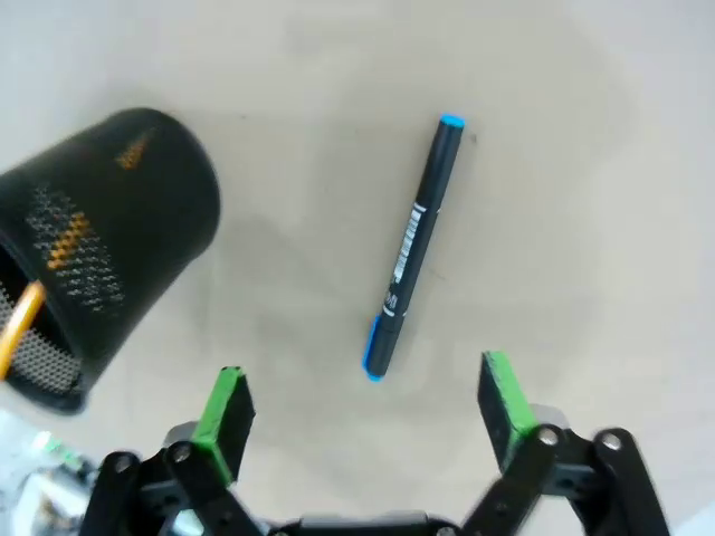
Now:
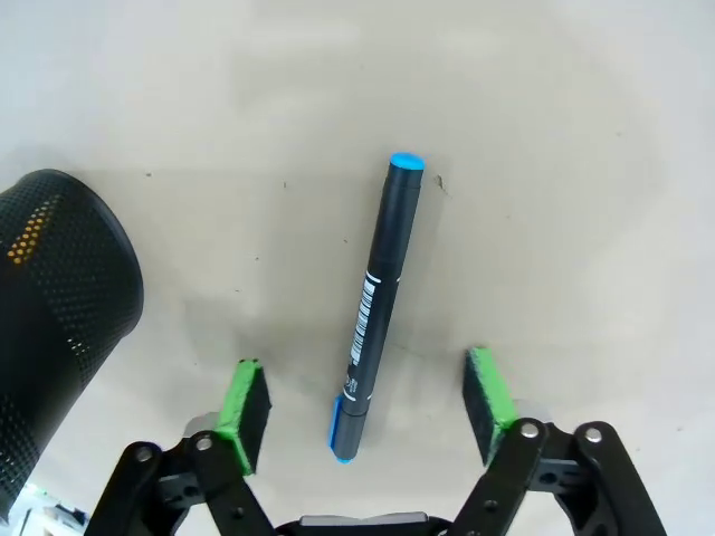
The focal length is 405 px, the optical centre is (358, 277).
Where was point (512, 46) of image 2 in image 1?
[534, 43]
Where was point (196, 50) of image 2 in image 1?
[294, 22]
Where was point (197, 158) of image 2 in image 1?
[285, 105]
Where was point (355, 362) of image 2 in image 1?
[397, 280]
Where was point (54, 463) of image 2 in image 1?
hidden
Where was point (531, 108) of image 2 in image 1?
[545, 89]
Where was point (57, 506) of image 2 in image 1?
[61, 466]
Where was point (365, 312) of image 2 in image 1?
[411, 235]
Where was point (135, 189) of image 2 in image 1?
[225, 128]
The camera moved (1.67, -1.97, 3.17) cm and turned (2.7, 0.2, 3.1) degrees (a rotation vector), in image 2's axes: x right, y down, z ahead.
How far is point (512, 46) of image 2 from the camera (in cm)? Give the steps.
Same point in image 1: (534, 43)
Lens distortion: too large to triangulate
Depth by eye ≈ 8.5 cm
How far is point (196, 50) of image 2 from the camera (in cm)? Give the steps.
Same point in image 1: (294, 22)
Lens distortion: too large to triangulate
Depth by eye ≈ 9.1 cm
